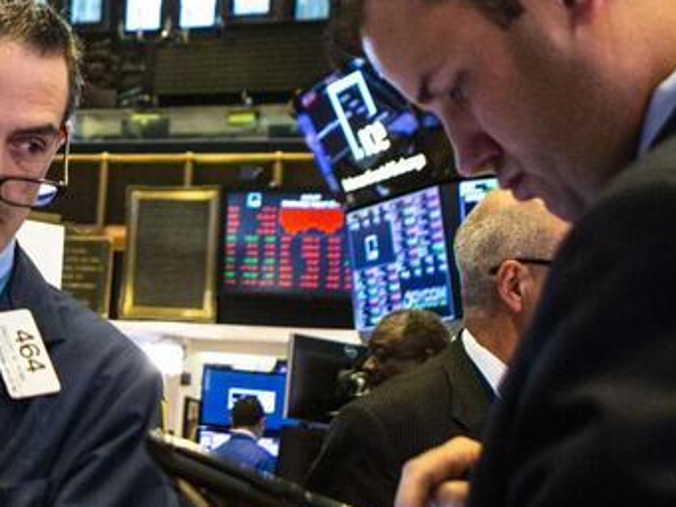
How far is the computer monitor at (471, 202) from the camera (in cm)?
564.1
